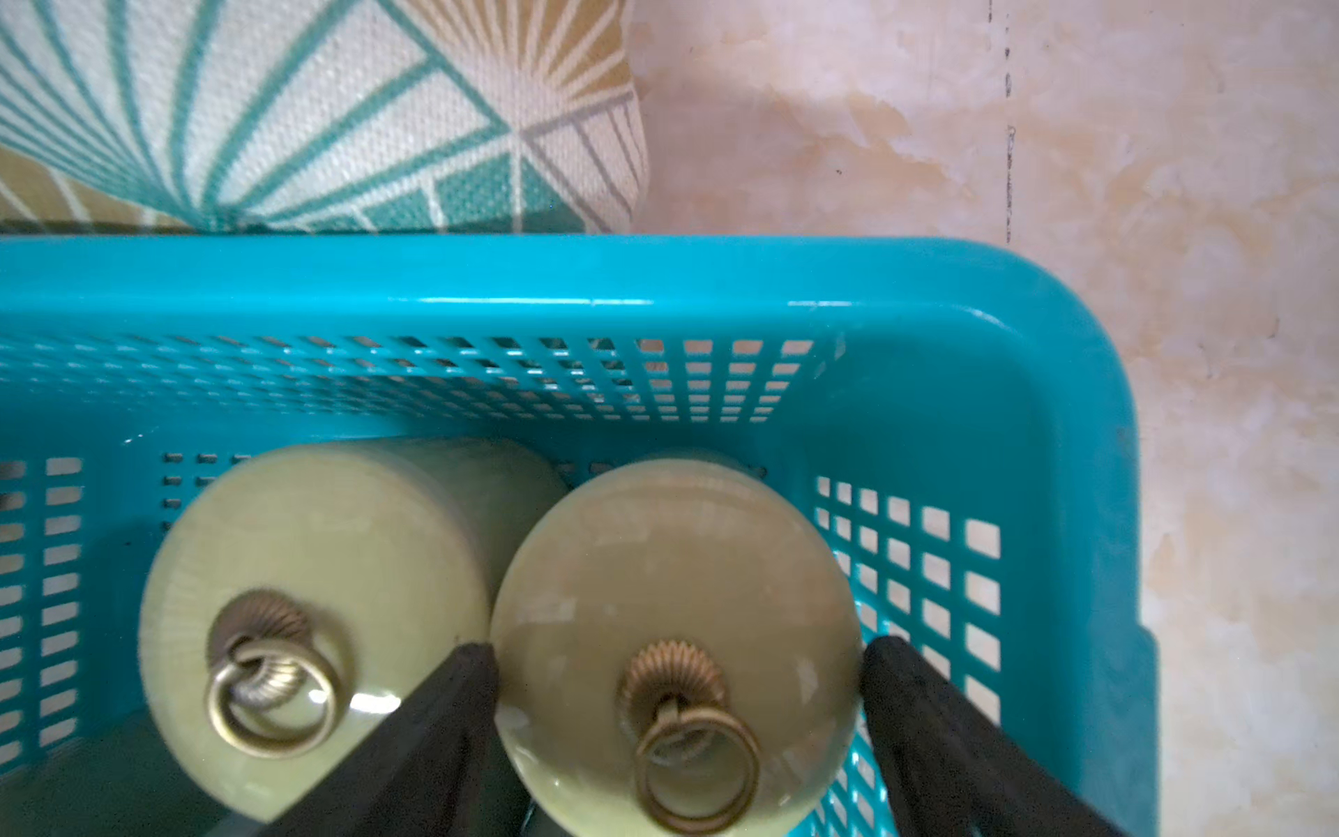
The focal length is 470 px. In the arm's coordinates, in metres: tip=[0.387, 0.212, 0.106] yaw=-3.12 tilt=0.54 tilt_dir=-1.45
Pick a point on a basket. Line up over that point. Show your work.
Basket: at (580, 282)
Spot straight below the gripper: (673, 680)
Gap right in the picture: about -0.016 m
Gap up in the picture: about 0.071 m
Picture right, in the arm's axes = (cos(yaw), sin(yaw)) = (cos(-3.12), sin(-3.12)) = (-1.000, -0.022)
Picture up, in the arm's axes = (-sin(yaw), cos(yaw)) = (0.022, -1.000)
Move = gap right * picture right + gap up * picture up = -0.016 * (-1.000, -0.022) + 0.071 * (0.022, -1.000) = (0.018, -0.071) m
Target = tip + move = (0.387, 0.212) + (0.018, -0.071) = (0.405, 0.141) m
Length of the move = sqrt(0.018^2 + (-0.071)^2) = 0.073 m
Lined up before the move (within 0.02 m)? 0.073 >= 0.02, so no
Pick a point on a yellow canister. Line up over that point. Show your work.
Yellow canister: at (673, 566)
Spot straight below the gripper: (673, 680)
Gap right in the picture: about 0.000 m
Gap up in the picture: about 0.022 m
Picture right, in the arm's axes = (cos(yaw), sin(yaw)) = (cos(-3.12), sin(-3.12)) = (-1.000, -0.022)
Picture up, in the arm's axes = (-sin(yaw), cos(yaw)) = (0.022, -1.000)
Move = gap right * picture right + gap up * picture up = 0.000 * (-1.000, -0.022) + 0.022 * (0.022, -1.000) = (0.000, -0.022) m
Target = tip + move = (0.387, 0.212) + (0.000, -0.022) = (0.387, 0.190) m
Length of the move = sqrt(0.000^2 + (-0.022)^2) = 0.022 m
Lined up before the move (within 0.02 m)? 0.022 >= 0.02, so no
